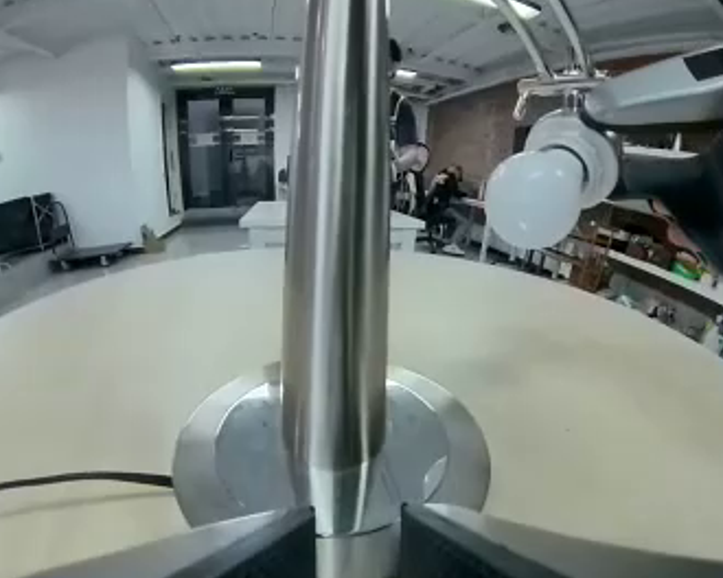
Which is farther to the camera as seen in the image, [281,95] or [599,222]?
[281,95]

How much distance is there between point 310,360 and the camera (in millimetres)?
104

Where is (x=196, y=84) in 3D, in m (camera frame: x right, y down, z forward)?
(-2.853, -3.729, 5.200)

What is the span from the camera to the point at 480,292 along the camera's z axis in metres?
0.46

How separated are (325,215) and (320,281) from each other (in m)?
0.02

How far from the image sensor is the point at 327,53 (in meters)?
0.09

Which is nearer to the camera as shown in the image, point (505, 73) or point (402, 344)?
point (402, 344)

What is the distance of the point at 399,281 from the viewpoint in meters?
0.48

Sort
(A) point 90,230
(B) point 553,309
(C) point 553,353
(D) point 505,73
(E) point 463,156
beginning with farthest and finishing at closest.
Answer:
(E) point 463,156 > (D) point 505,73 > (A) point 90,230 > (B) point 553,309 > (C) point 553,353

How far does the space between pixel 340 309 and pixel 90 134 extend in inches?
197.96

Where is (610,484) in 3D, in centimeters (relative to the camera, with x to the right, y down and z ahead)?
(14.0, 10.3, 13.6)

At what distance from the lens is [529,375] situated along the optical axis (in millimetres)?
245

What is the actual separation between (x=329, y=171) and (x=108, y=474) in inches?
6.74

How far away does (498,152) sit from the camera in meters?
4.60

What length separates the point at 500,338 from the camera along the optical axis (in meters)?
0.31

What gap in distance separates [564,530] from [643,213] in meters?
3.65

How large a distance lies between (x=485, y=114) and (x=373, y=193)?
5.79 meters

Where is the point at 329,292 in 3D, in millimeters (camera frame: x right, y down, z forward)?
(-10, 1, 100)

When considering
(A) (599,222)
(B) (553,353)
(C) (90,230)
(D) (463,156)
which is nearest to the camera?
(B) (553,353)

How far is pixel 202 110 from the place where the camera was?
5.34 m

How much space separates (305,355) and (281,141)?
6.59 m

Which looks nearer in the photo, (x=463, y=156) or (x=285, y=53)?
(x=285, y=53)

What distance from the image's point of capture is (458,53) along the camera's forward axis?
4.43 metres
